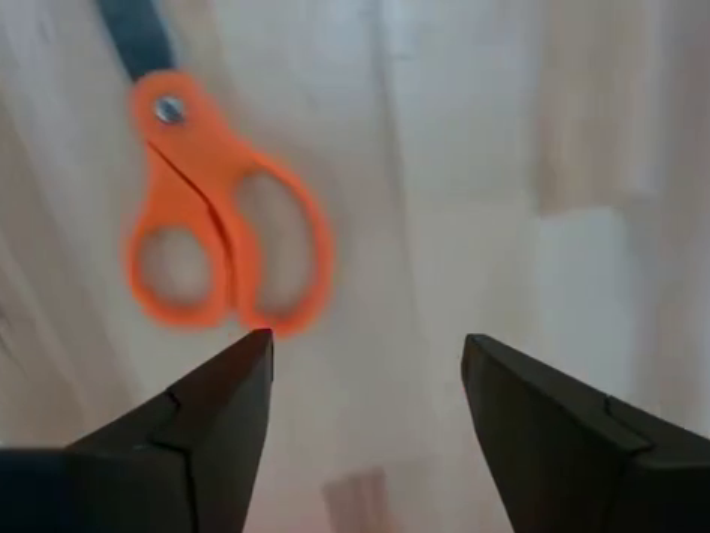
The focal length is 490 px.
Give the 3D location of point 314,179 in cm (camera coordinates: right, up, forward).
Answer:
(-1.2, 2.5, 14.2)

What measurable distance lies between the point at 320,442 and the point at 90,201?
11.2 cm

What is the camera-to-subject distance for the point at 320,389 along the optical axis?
168mm

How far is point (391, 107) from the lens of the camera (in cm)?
14.2

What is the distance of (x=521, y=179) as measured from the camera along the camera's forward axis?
164mm

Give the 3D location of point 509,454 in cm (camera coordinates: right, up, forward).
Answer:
(2.6, -3.2, 8.5)

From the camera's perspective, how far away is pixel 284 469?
175 mm

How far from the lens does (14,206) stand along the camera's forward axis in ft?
0.39

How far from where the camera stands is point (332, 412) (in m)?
0.17

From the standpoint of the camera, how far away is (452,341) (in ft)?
0.58

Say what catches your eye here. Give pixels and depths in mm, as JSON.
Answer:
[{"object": "bare wooden table", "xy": [625, 176], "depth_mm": 177}, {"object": "orange-handled scissors", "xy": [225, 243], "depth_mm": 129}]

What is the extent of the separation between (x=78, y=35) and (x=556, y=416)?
0.13 m

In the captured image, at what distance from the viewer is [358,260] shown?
0.508 ft

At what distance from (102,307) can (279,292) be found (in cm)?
5.1

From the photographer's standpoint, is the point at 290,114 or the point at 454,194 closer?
the point at 290,114

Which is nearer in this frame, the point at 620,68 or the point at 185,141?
the point at 185,141

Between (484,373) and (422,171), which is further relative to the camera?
(422,171)

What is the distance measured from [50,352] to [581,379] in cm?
19.2
